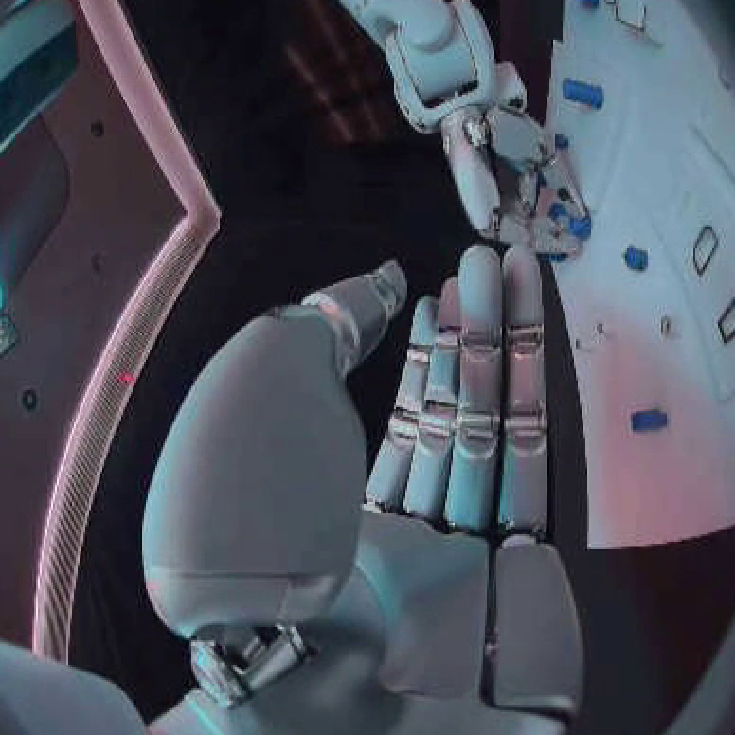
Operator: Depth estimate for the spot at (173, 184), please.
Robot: Seen from the camera, the spot at (173, 184) lies at a depth of 117.3 centimeters.
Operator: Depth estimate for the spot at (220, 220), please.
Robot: Seen from the camera, the spot at (220, 220) lies at a depth of 139.7 centimeters.
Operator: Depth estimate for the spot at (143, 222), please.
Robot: Seen from the camera, the spot at (143, 222) lies at a depth of 104.2 centimeters.
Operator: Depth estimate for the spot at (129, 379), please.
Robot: Seen from the camera, the spot at (129, 379) lies at a depth of 95.1 centimeters.
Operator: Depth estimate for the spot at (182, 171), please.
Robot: Seen from the camera, the spot at (182, 171) lies at a depth of 120.8 centimeters.
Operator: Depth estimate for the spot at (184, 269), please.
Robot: Seen from the camera, the spot at (184, 269) lies at a depth of 121.9 centimeters.
